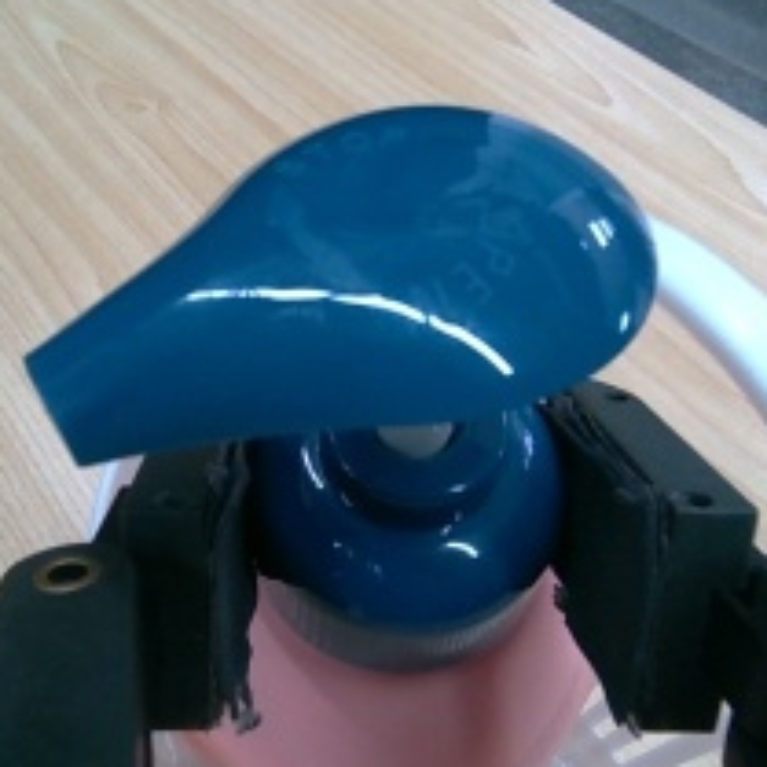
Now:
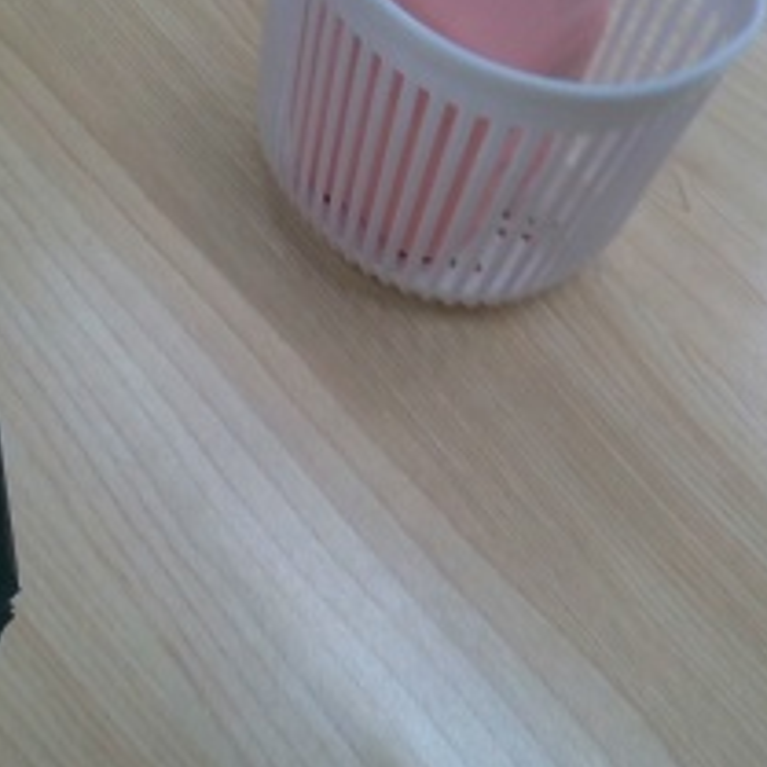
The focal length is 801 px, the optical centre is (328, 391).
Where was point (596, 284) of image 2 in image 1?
out of view
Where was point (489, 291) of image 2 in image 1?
out of view
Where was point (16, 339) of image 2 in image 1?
out of view
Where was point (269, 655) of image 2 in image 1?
out of view
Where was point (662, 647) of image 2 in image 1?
out of view
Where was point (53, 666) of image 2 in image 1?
out of view
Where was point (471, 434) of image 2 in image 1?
out of view
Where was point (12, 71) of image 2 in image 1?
out of view
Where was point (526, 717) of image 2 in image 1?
out of view
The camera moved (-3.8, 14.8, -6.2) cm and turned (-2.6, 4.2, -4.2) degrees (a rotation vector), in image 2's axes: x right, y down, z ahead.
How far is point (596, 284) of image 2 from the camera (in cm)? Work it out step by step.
Same point in image 1: out of view, so can't triangulate
Depth by eye ≈ 25.7 cm
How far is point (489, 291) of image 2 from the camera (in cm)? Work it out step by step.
Same point in image 1: out of view, so can't triangulate
Depth by eye ≈ 23.1 cm
